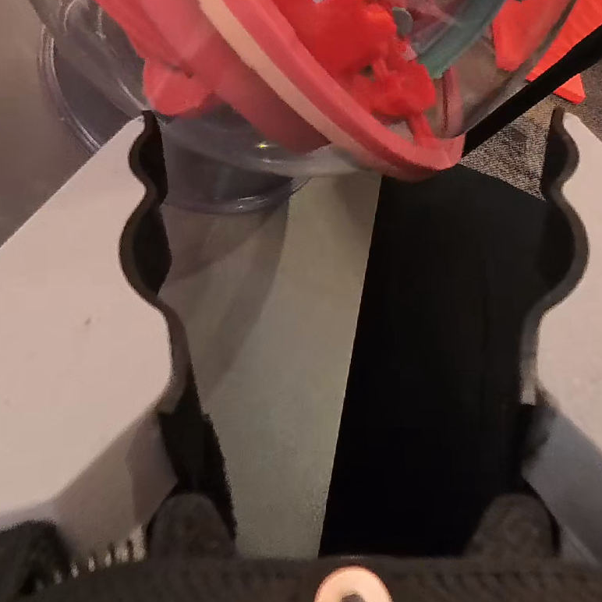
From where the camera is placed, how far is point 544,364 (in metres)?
0.075

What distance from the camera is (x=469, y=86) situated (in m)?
0.114

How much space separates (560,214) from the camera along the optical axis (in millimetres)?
95

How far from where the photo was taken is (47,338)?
8.3cm

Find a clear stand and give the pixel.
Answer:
(79,84)

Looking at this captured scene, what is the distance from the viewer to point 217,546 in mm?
63

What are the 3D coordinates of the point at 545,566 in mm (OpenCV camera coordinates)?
(20, 21, 56)

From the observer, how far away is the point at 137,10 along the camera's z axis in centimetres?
9.9

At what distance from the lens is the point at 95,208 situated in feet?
0.332

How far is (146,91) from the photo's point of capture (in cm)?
11.1
